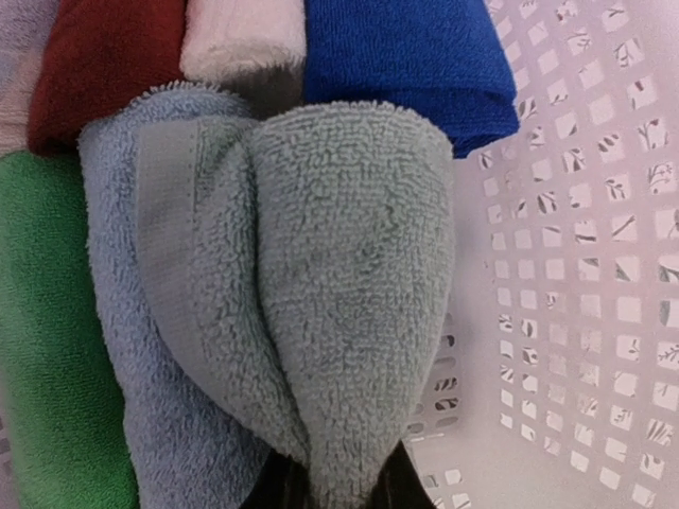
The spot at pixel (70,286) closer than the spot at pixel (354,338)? No.
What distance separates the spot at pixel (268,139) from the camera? Somewhere near 68 mm.
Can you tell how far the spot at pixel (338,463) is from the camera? I'd estimate 60 mm.
